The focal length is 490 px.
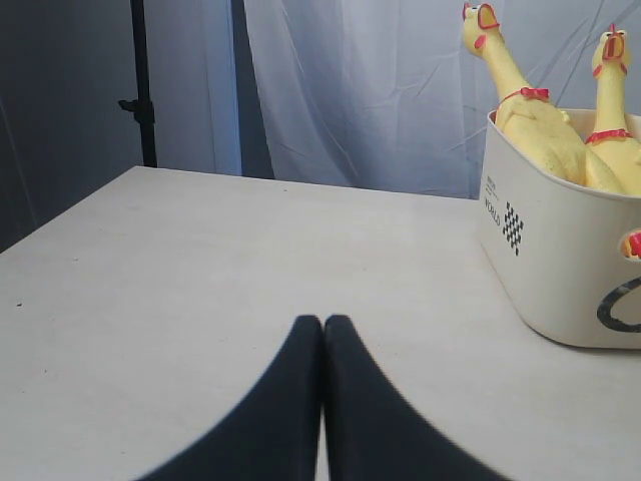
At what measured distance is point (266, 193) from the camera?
2.256 feet

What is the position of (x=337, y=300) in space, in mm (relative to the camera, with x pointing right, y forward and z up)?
(17, 471, -78)

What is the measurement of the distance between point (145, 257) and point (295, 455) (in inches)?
19.77

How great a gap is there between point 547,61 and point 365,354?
73.7 cm

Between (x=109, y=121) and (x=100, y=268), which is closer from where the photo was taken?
(x=100, y=268)

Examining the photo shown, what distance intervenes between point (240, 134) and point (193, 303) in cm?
69.2

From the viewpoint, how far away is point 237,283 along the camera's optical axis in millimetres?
492

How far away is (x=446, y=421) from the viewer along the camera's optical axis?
0.348 m

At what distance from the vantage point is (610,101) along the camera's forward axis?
1.712ft

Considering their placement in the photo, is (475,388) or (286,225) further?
(286,225)

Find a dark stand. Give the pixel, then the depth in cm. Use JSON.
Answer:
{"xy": [141, 100], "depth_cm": 82.4}

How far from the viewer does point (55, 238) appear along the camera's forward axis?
0.561 metres

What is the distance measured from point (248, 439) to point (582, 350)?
16.69 inches

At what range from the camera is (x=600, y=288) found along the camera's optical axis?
14.60 inches

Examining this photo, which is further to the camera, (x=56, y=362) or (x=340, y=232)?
(x=340, y=232)

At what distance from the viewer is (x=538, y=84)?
732 mm

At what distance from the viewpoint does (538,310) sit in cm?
41.1

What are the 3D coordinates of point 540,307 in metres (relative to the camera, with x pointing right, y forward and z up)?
(0.182, 0.409, -0.073)
